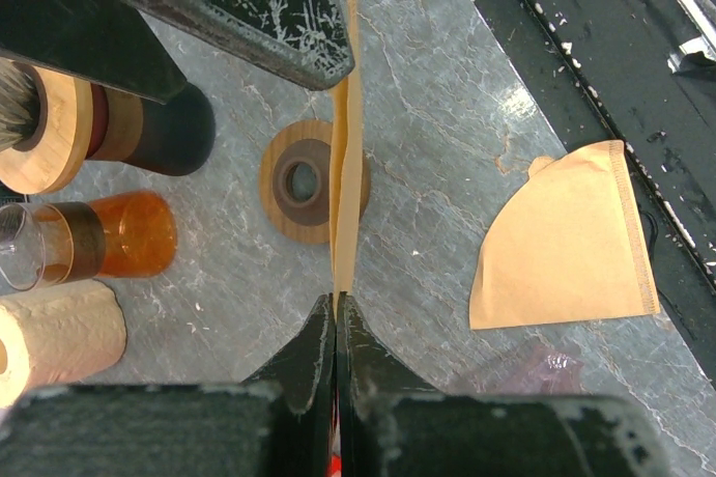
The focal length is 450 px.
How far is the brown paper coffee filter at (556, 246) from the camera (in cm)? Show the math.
Physical size ≈ 11.1 cm
Edge pixels: (548, 157), (564, 321)
Size in the image = √((564 − 548)² + (321 − 157)²) = 165 px
Depth = focal length × physical size ÷ size in the image = 450 × 11.1 ÷ 165 = 30.3 cm
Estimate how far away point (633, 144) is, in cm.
27.3
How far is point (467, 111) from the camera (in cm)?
31.5
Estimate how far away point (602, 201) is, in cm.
28.4
